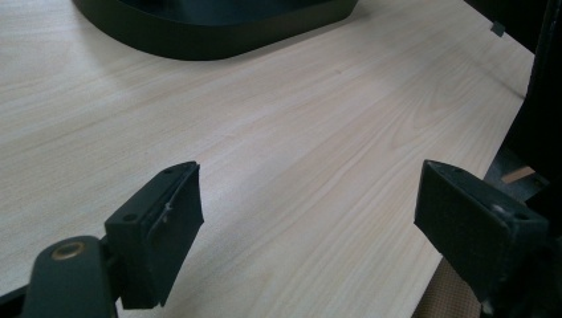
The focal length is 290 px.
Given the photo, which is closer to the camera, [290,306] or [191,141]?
[290,306]

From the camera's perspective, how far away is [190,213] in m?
0.091

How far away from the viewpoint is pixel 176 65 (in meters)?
0.196

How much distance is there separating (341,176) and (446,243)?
11.2 cm

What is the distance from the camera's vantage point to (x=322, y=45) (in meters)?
0.267

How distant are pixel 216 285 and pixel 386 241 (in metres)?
0.105

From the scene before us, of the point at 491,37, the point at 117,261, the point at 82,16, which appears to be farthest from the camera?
the point at 491,37

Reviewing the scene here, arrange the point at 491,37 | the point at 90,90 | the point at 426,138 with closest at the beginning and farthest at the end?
the point at 90,90, the point at 426,138, the point at 491,37

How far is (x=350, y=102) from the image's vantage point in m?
0.237

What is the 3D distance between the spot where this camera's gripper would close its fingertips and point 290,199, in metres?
0.061

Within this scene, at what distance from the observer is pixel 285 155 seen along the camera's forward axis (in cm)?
18.7

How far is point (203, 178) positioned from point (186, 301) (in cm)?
6.2

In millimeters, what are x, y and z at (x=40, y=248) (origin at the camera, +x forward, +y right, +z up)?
(120, -101, -37)

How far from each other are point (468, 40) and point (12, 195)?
49.9cm

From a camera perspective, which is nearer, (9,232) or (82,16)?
(9,232)

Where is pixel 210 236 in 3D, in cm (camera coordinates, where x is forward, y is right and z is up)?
(14.5, -3.6, -3.9)

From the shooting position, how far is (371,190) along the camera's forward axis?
19.6cm

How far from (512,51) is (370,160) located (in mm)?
396

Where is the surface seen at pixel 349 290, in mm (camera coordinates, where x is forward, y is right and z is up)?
(154, 37, -71)

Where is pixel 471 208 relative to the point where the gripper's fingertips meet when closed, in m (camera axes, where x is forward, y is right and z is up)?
(-0.043, 0.038, -0.005)

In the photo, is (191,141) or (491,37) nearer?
(191,141)

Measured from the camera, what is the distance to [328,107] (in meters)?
0.224

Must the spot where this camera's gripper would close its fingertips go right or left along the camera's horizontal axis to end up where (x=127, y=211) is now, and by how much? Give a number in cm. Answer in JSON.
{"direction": "left", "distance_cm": 4.6}

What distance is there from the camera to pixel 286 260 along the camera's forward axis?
0.498ft

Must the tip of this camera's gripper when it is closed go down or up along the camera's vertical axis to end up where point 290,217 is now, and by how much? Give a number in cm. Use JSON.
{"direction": "down", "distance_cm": 2.6}

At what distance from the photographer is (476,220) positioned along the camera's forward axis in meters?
0.069

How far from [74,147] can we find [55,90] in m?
0.040
